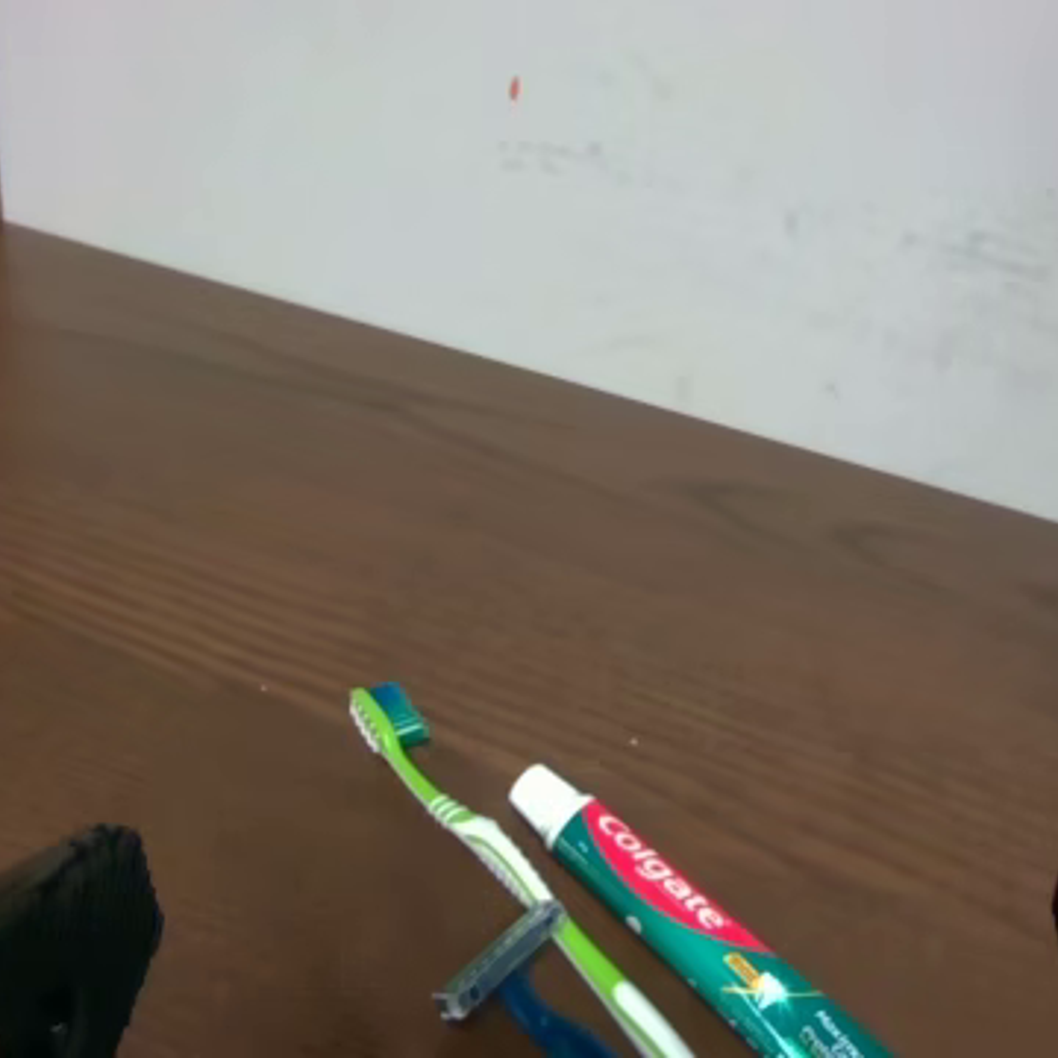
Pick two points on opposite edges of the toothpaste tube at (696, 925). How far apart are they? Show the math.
Actual span ≈ 2.1 cm
Endpoints: (668, 959), (716, 903)
Span in pixels = √((716 − 668)² + (959 − 903)²) = 74 px
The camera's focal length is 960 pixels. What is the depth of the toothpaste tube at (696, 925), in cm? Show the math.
Distance = focal length × actual span / span in pixels = 960 × 2.1 / 74 = 27.2 cm
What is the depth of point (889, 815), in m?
0.352
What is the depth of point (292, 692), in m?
0.344
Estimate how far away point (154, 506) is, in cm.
42.5
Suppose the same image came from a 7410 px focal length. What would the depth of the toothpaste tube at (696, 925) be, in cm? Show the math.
Distance = focal length × actual span / span in pixels = 7410 × 2.1 / 74 = 210.3 cm
